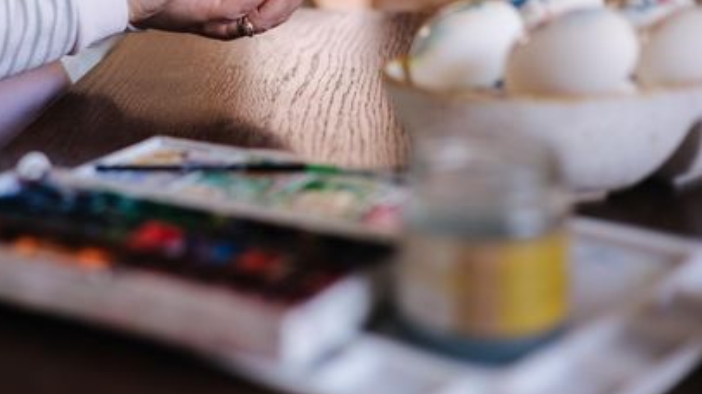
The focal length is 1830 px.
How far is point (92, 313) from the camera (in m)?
0.745
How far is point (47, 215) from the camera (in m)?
0.801
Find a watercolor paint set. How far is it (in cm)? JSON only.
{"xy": [140, 268], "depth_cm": 74.8}
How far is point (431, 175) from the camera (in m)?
0.732
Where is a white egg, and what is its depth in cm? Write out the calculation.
Location: (576, 56)
Edges: (507, 73), (638, 42)
Size in pixels = √((638 - 507)² + (73 - 42)²) = 135 px
Actual size ≈ 6.4 cm
Depth = focal length × actual size / size in pixels = 1830 × 6.4 / 135 = 86.8 cm
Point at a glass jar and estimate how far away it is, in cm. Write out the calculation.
Location: (485, 247)
Edges: (483, 360), (485, 137)
Size in pixels = √((485 - 483)² + (360 - 137)²) = 223 px
Actual size ≈ 8.8 cm
Depth = focal length × actual size / size in pixels = 1830 × 8.8 / 223 = 72.2 cm
